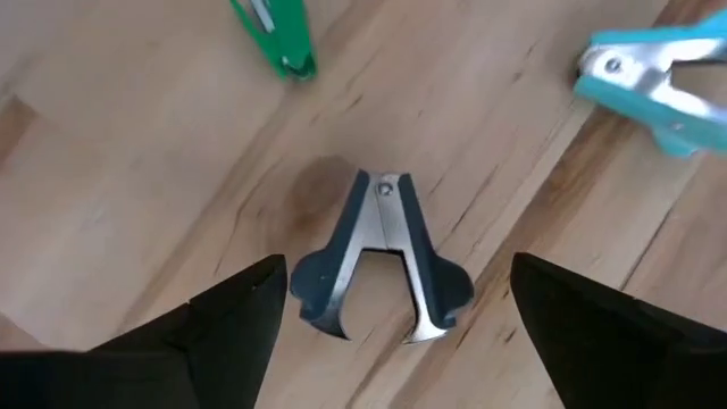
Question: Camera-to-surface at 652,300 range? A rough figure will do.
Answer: around 0.14 meters

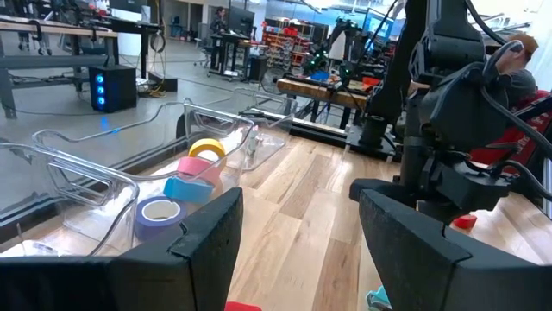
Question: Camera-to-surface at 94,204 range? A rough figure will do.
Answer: around 0.35 meters

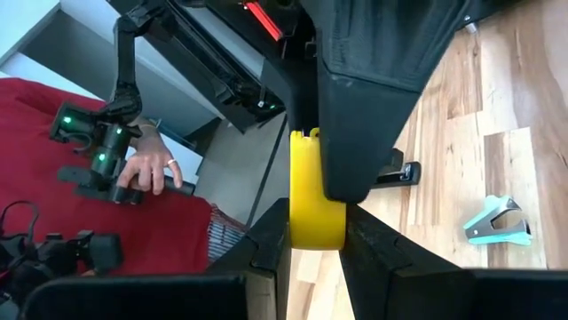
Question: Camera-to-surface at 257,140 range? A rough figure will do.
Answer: around 3.36 meters

